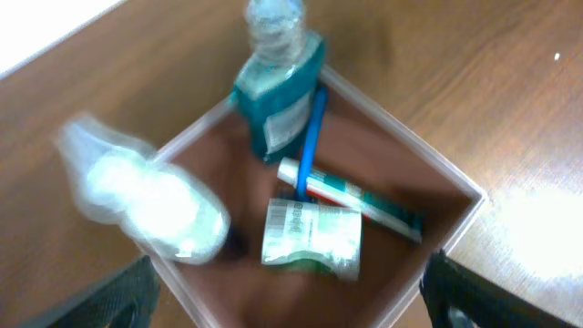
To line up with the container near column 235, row 294, the gripper should sidestep left.
In image terms, the vertical direction the container near column 235, row 294 must move to reach the teal bottle is up.
